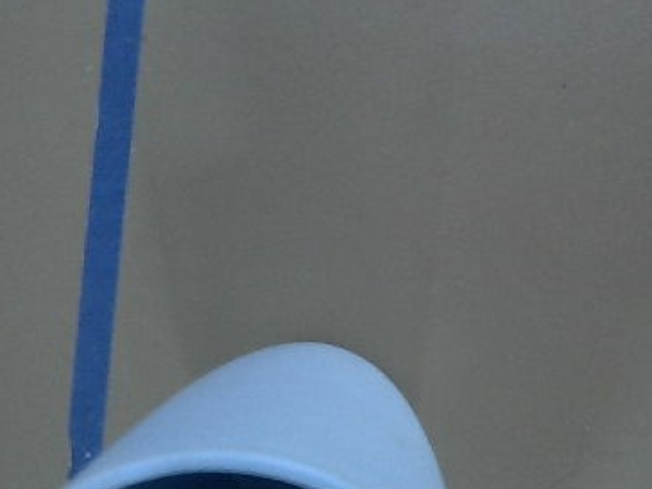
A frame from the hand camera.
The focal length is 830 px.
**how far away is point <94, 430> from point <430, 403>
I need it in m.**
Looks like 0.098 meters.

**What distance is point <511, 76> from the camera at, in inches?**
Point <511, 76> sits about 8.4 inches away.

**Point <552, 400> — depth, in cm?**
Looks like 22.5 centimeters.

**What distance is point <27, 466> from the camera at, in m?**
0.254 meters from the camera.

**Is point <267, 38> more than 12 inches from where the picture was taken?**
no

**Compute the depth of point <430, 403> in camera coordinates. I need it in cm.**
The camera is 23.1 centimeters from point <430, 403>.

